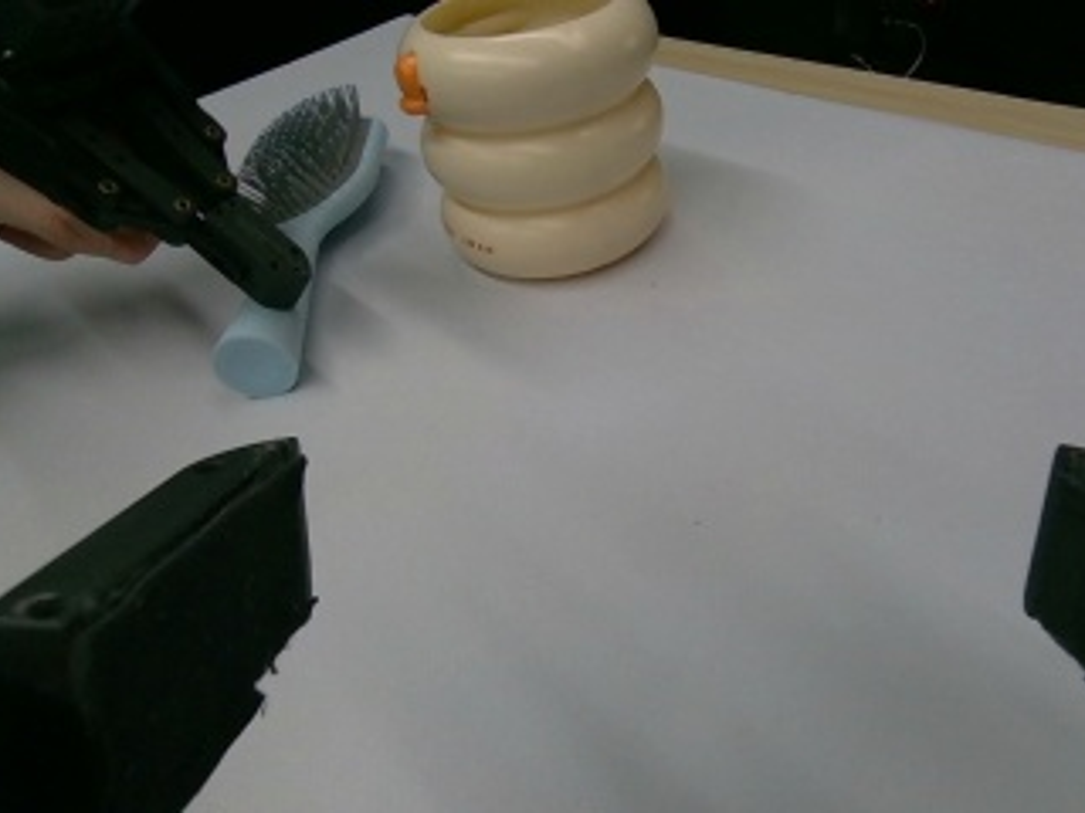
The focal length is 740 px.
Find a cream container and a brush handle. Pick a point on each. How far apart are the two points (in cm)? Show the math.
Cream container: at (520, 72), depth ≈ 25.5 cm
Brush handle: at (262, 343), depth ≈ 27.4 cm
Difference across the image ≈ 13.5 cm
Depth difference = 27.4 − 25.5 = 1.9 cm
Straight-line distance = √(difference across the image² + depth difference²) = √(13.5² + 1.9²) = 13.6 cm
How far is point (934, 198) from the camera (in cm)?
32.7
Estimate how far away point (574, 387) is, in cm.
26.8
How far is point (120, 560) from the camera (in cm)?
6.2
